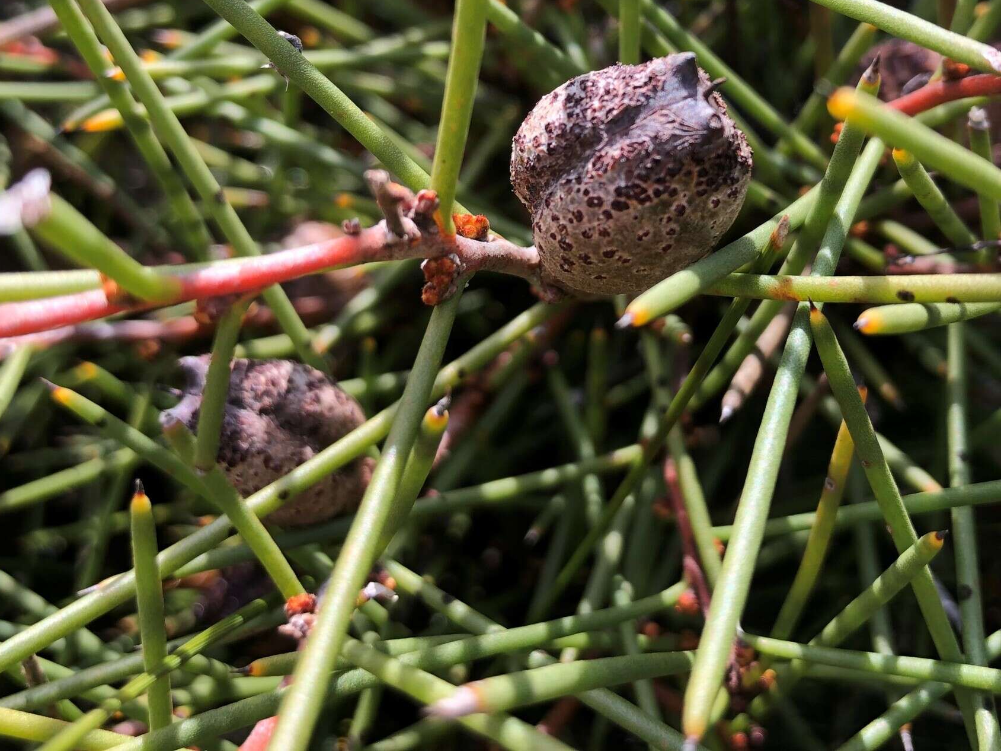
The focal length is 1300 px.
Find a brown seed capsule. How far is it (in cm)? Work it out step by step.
Position in the image: (629, 175)
Edge pixels: (543, 277), (711, 83)
Apparent size = √((711 − 543)² + (277 − 83)²) = 257 px
Real size ≈ 2.0 cm
Depth = focal length × real size ÷ apparent size = 1300 × 2.0 ÷ 257 = 10.1 cm
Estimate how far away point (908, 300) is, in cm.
9.1
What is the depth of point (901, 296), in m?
0.09
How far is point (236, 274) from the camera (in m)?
0.09
